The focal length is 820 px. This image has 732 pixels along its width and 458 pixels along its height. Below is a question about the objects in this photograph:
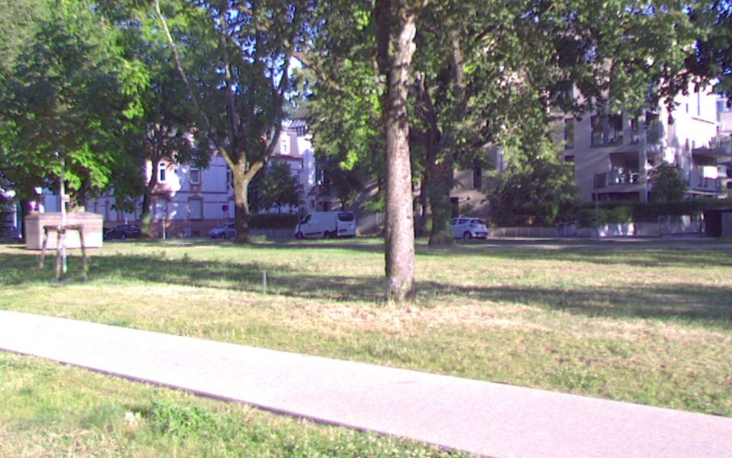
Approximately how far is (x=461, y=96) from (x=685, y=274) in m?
6.02

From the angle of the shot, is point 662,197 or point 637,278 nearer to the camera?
point 637,278

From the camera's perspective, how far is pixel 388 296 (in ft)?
40.9

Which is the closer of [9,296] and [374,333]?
[374,333]

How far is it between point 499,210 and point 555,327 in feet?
157

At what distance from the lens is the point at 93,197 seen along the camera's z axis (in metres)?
45.9

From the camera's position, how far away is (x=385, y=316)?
31.9ft

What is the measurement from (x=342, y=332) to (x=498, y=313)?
181cm

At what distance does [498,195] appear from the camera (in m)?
54.6

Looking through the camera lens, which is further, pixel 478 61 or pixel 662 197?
pixel 662 197

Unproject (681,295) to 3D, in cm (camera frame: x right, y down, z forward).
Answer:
(450, 93, 1146)

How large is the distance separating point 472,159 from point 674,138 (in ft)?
179

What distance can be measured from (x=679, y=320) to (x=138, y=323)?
22.5ft

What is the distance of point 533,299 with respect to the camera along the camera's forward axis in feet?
37.2

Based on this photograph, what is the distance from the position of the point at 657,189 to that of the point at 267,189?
35130 millimetres

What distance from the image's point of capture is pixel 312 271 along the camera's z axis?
65.1ft

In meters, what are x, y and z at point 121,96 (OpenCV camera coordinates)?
(-4.77, -2.52, 16.46)

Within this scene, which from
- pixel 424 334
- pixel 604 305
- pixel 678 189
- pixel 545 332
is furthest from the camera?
pixel 678 189

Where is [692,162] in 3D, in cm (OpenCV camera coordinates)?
(2699, -533, 6609)

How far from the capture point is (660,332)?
779 centimetres

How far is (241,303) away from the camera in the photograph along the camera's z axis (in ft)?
38.8

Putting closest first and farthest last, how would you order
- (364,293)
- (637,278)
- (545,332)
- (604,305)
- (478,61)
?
(545,332) < (604,305) < (478,61) < (364,293) < (637,278)

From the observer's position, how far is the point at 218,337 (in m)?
9.75
